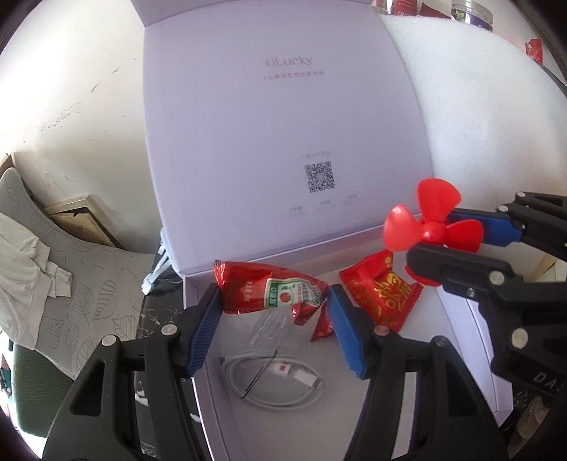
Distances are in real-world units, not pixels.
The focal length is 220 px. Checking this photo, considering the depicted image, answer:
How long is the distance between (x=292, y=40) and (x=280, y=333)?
0.769 ft

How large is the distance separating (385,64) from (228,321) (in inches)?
10.37

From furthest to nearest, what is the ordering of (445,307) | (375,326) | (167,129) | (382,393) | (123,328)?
(123,328)
(445,307)
(167,129)
(375,326)
(382,393)

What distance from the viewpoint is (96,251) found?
53.4 cm

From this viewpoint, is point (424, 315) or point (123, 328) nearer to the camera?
point (424, 315)

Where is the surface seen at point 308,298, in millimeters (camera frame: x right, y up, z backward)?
(17, -36, -107)

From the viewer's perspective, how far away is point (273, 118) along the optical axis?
0.131 metres

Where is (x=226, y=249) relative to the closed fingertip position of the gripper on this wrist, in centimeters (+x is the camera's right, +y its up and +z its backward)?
(-3.3, 2.0, -1.3)

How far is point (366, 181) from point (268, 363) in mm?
147

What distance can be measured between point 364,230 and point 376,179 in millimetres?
39

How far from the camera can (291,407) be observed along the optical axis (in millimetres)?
125

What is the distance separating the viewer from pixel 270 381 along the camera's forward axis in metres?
0.138

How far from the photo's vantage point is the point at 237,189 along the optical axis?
13.7 centimetres

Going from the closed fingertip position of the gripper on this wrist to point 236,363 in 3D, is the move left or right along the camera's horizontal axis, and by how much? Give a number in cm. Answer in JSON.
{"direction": "left", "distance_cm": 2.8}

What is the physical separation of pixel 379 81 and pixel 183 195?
0.573ft

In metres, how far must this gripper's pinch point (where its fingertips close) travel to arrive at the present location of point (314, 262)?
0.051

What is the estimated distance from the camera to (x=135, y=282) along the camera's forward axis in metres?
0.507

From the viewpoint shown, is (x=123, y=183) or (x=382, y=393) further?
(x=123, y=183)

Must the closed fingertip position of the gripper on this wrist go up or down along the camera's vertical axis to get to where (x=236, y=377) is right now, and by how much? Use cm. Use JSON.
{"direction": "down", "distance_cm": 7.5}

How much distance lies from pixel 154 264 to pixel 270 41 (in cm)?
24.1

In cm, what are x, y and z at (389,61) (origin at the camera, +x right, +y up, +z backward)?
(9.9, 14.6, -12.9)

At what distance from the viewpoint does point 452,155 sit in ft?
0.446

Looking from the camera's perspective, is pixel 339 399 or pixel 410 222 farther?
pixel 339 399

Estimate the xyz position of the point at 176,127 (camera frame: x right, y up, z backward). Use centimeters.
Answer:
(-6.7, 6.7, -12.4)

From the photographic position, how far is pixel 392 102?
5.37 inches

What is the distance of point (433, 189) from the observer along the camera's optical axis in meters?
0.081

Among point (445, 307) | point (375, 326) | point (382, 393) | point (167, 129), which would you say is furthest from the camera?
point (445, 307)
